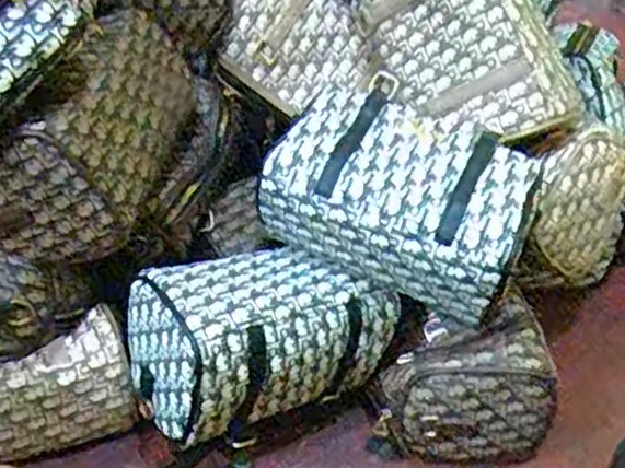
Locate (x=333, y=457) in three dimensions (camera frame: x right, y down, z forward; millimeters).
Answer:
(20, 213, 735)

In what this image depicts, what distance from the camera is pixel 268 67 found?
2.683 feet

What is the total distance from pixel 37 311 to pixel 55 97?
0.217m

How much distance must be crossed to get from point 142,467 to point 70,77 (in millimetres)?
365

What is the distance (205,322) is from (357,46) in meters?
0.376

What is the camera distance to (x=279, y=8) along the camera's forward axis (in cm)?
82.2

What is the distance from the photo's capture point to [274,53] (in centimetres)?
81.4

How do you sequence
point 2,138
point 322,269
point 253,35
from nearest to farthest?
point 2,138 < point 322,269 < point 253,35

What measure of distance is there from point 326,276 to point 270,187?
99 millimetres

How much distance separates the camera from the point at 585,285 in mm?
934

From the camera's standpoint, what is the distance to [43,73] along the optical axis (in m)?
0.558

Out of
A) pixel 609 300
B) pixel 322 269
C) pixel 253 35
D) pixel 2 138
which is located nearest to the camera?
pixel 2 138

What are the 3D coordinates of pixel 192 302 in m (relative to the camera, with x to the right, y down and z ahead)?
(-0.097, 0.055, 0.619)

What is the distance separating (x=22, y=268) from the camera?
667 millimetres

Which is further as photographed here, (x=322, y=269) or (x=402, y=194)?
(x=322, y=269)

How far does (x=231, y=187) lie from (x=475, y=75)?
0.912 feet

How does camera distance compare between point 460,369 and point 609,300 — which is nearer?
point 460,369

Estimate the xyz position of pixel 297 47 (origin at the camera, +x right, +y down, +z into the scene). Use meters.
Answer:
(-0.016, -0.198, 0.819)

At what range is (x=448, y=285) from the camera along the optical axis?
64.4 centimetres

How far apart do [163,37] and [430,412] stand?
448 mm

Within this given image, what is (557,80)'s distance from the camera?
2.366 feet

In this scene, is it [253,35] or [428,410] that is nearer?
[428,410]

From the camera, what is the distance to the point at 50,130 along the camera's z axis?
1.896 ft
